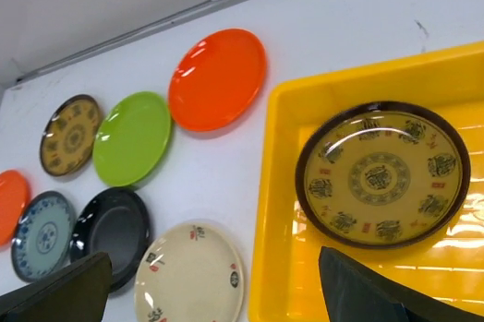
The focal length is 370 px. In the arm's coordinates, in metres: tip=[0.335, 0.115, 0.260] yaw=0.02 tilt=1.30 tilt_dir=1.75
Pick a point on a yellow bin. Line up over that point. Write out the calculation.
Yellow bin: pixel (466, 266)
Going straight down, the gripper lands at: (347, 312)
Gap right in the picture ~ 0.103 m
Gap up in the picture ~ 0.030 m
Picture right, in the arm's axes = (cos(yaw), sin(yaw)) = (cos(0.02), sin(0.02)) = (1.000, 0.020)
Picture up, in the arm's axes = (-sin(yaw), cos(yaw)) = (-0.020, 1.000)
Move = gap right * picture right + gap up * picture up = 0.103 * (1.000, 0.020) + 0.030 * (-0.020, 1.000) = (0.102, 0.032) m
New position = tip + move = (0.335, 0.115) + (0.102, 0.032) = (0.437, 0.147) m
Distance to move = sqrt(0.102**2 + 0.032**2) = 0.107 m
Lined up before the move (within 0.02 m)? 0.107 >= 0.02, so no
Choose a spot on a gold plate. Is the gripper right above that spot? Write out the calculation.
Gold plate: pixel (382, 172)
Going straight down, the gripper lands at: (347, 312)
Gap right in the picture ~ 0.054 m
Gap up in the picture ~ 0.126 m
Picture right, in the arm's axes = (cos(yaw), sin(yaw)) = (cos(0.02), sin(0.02)) = (1.000, 0.020)
Picture up, in the arm's axes = (-sin(yaw), cos(yaw)) = (-0.020, 1.000)
Move = gap right * picture right + gap up * picture up = 0.054 * (1.000, 0.020) + 0.126 * (-0.020, 1.000) = (0.051, 0.127) m
New position = tip + move = (0.335, 0.115) + (0.051, 0.127) = (0.386, 0.242) m
Distance to move = sqrt(0.051**2 + 0.127**2) = 0.137 m
Lined up (within 0.02 m)? 0.137 >= 0.02, so no
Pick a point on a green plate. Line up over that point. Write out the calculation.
Green plate: pixel (134, 134)
Going straight down, the gripper lands at: (347, 312)
Gap right in the picture ~ -0.271 m
Gap up in the picture ~ 0.273 m
Picture right, in the arm's axes = (cos(yaw), sin(yaw)) = (cos(0.02), sin(0.02)) = (1.000, 0.020)
Picture up, in the arm's axes = (-sin(yaw), cos(yaw)) = (-0.020, 1.000)
Move = gap right * picture right + gap up * picture up = -0.271 * (1.000, 0.020) + 0.273 * (-0.020, 1.000) = (-0.276, 0.268) m
New position = tip + move = (0.335, 0.115) + (-0.276, 0.268) = (0.059, 0.383) m
Distance to move = sqrt((-0.276)**2 + 0.268**2) = 0.385 m
Lined up before the move (within 0.02 m)? 0.385 >= 0.02, so no
